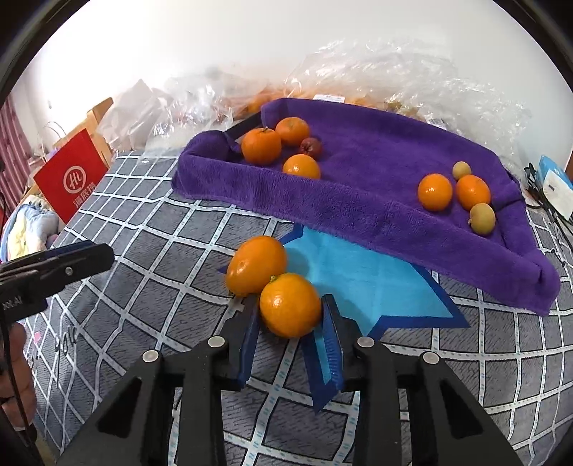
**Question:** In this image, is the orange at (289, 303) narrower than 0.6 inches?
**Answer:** no

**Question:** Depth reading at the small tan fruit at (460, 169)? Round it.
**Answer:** 7 inches

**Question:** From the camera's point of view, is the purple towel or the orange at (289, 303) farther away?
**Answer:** the purple towel

